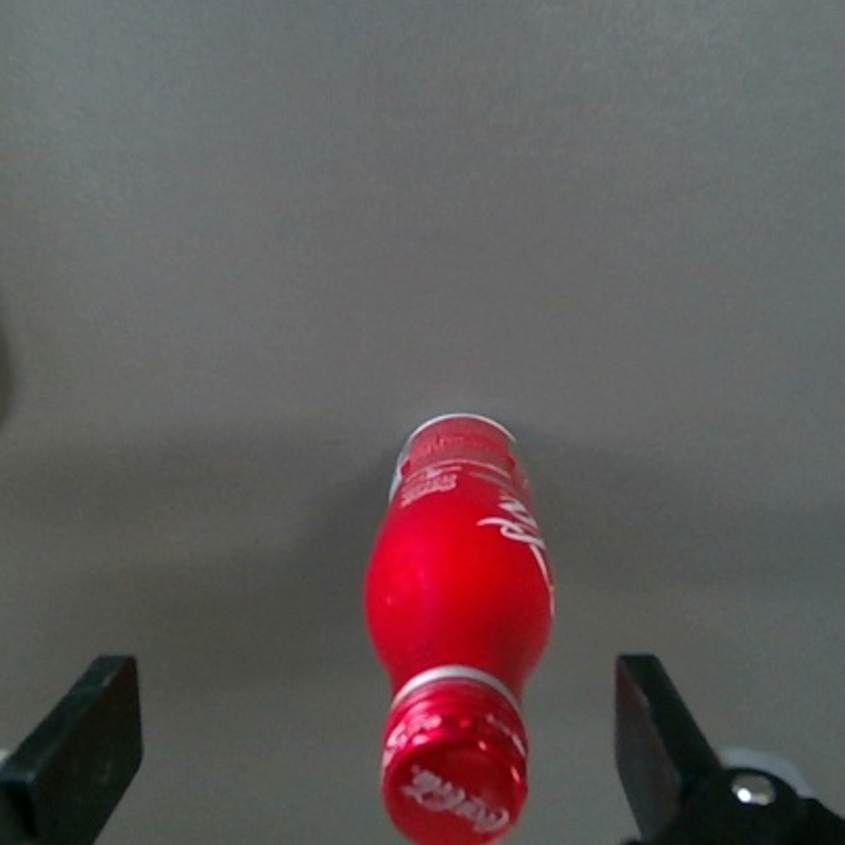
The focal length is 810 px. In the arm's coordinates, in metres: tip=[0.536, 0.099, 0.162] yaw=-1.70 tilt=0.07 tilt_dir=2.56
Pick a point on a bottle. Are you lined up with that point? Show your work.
Bottle: at (459, 591)
Where the gripper would land: (379, 609)
Error right in the image ≈ 0.017 m
Error up in the image ≈ 0.006 m
Image right, in the arm's axes = (cos(yaw), sin(yaw)) = (cos(-1.70), sin(-1.70)) = (-0.129, -0.992)
Image up, in the arm's axes = (-sin(yaw), cos(yaw)) = (0.992, -0.129)
Move = error right × image right + error up × image up = 0.017 × (-0.129, -0.992) + 0.006 × (0.992, -0.129) = (0.004, -0.018) m
Target = tip + move = (0.536, 0.099) + (0.004, -0.018) = (0.540, 0.081) m
Length of the move = √(0.004² + (-0.018)²) = 0.018 m
Lined up (within 0.02 m)? 0.018 < 0.02, so yes
